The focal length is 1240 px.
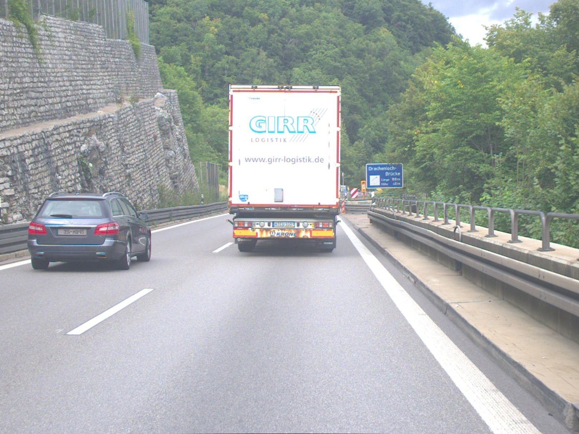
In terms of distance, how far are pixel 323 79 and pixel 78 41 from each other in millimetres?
22923

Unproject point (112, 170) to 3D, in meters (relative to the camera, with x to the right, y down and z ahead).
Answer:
(-6.44, -1.69, 44.92)

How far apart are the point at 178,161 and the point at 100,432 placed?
63186 millimetres

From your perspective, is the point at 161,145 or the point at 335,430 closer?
the point at 335,430

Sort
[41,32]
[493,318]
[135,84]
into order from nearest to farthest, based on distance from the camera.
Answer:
[493,318], [41,32], [135,84]

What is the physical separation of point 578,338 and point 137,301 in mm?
7136

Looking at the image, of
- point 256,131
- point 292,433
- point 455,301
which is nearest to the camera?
point 292,433

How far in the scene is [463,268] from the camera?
21129 millimetres

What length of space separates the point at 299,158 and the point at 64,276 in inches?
301

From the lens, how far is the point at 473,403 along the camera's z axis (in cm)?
901

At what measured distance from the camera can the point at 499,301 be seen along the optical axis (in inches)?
600

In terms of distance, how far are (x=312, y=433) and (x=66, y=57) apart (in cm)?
3895

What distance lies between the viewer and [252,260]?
87.0ft

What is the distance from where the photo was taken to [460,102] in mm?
51440

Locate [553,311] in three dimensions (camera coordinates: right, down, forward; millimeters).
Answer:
(2669, 949, 12562)

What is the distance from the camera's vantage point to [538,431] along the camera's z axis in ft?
26.0

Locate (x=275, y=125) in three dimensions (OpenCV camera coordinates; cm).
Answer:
(-32, -201, 2743)

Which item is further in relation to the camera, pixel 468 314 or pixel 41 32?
pixel 41 32

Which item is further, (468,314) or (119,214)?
(119,214)

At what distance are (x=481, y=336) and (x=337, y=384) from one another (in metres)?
3.37

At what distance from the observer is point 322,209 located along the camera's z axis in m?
27.5

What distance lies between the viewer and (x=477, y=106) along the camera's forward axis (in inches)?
2012

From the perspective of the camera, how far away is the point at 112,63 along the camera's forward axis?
5532cm
